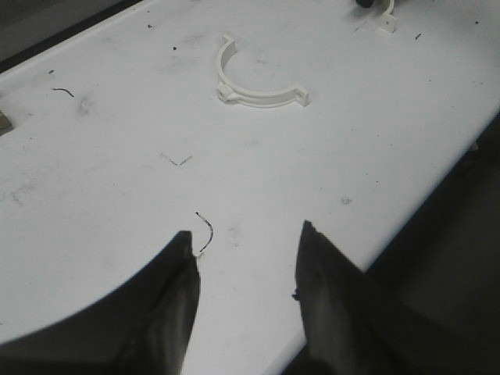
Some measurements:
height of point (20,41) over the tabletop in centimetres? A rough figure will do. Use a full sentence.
Relative to the tabletop, the height of point (20,41) is 2 centimeters.
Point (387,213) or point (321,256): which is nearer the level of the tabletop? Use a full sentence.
Of point (387,213) and point (321,256), point (387,213) is lower.
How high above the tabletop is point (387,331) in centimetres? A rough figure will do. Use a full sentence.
Relative to the tabletop, the height of point (387,331) is 26 centimeters.
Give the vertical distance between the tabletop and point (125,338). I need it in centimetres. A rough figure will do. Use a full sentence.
Point (125,338) is 27 centimeters above the tabletop.
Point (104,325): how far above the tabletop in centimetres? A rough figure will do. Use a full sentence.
Point (104,325) is 26 centimeters above the tabletop.
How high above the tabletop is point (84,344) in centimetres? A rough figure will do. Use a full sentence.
Measured up from the tabletop, point (84,344) is at 27 centimeters.
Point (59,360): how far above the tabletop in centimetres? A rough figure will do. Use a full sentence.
Measured up from the tabletop, point (59,360) is at 27 centimeters.
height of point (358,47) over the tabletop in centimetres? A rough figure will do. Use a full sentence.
Measured up from the tabletop, point (358,47) is at 0 centimeters.
